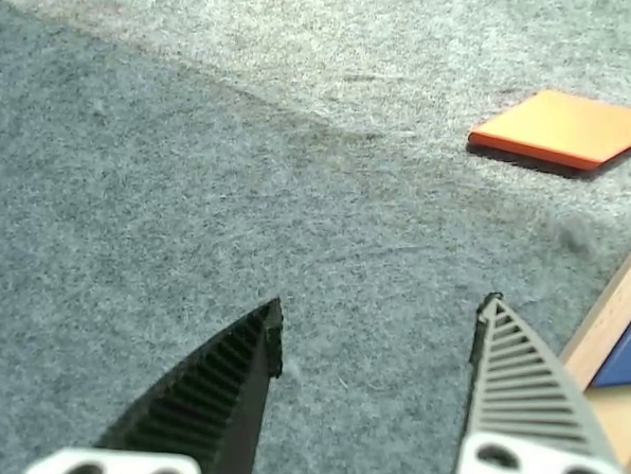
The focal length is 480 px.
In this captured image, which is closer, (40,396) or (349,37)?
(40,396)

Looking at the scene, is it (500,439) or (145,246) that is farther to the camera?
(145,246)

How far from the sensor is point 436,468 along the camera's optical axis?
16.1 cm

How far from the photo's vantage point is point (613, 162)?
0.187 meters

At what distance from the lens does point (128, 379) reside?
0.169m

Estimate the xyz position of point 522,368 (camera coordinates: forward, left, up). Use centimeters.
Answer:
(9.7, -4.2, -2.6)

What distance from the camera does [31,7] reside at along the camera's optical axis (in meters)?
0.208

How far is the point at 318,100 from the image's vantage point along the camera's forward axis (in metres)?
0.195

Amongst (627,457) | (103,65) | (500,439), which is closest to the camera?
(500,439)

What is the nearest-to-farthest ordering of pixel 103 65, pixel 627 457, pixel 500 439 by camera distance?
1. pixel 500 439
2. pixel 627 457
3. pixel 103 65

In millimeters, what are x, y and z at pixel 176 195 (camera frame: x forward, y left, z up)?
(186, 54, 16)

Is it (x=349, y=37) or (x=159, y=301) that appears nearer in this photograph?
(x=159, y=301)

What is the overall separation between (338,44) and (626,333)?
153 mm

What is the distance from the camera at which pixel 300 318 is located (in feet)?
0.569

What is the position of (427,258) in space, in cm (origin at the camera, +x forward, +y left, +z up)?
(17.8, -4.2, -0.8)

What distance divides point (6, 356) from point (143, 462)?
0.433 ft

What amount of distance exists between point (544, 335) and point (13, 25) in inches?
9.81

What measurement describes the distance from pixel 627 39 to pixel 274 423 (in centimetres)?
20.8

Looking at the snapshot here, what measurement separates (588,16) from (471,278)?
0.409ft

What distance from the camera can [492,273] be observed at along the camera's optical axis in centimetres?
17.7

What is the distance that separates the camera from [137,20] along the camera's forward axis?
0.675ft

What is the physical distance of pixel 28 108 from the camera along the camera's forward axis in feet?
0.642

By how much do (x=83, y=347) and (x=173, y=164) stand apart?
0.248ft
